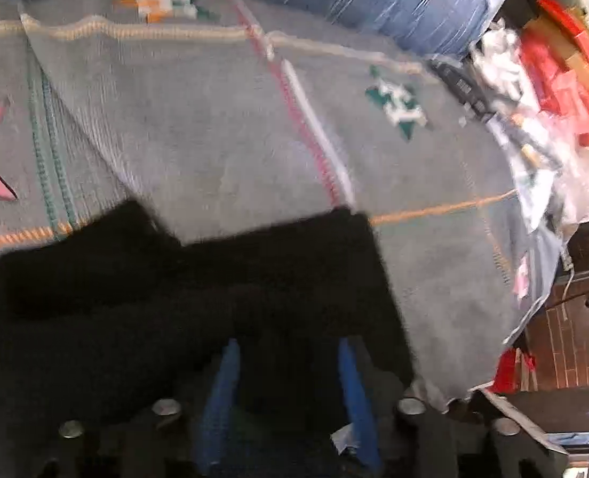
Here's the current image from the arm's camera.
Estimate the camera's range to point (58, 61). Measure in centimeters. 15.8 cm
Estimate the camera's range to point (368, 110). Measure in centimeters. 29.2 cm
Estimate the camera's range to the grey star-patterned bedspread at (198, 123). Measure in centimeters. 19.4 cm
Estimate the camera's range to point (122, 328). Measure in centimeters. 10.9 cm
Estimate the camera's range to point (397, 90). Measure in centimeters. 34.1 cm
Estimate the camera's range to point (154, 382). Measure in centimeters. 10.5 cm
